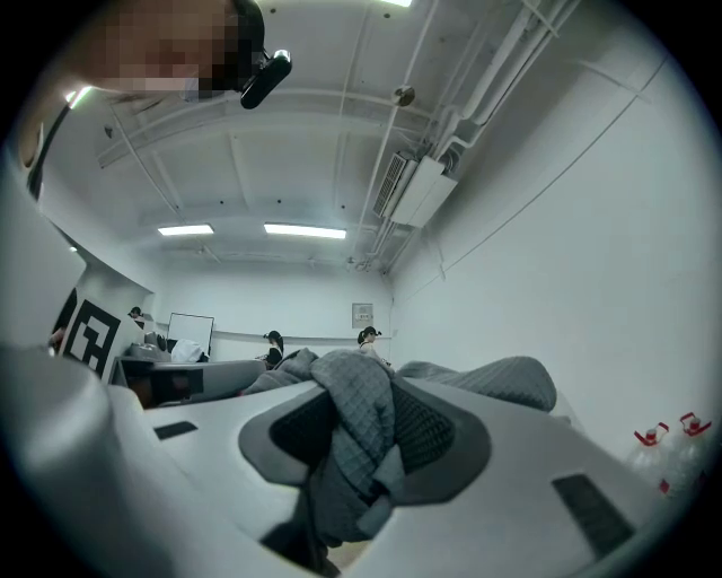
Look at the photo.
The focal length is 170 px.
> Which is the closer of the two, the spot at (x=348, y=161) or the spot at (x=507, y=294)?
The spot at (x=507, y=294).
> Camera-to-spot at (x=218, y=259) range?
3.1m.
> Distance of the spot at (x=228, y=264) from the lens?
3.3m.
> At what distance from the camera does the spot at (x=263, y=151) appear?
1.7m.
